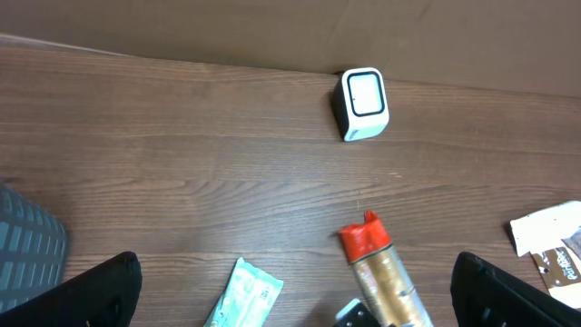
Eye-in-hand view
Operator: How close are the fingertips to the grey ribbed bin at pixel x=33, y=235, distance-wise (inches)? Tell me briefly.
Robot: approx 15.5 inches
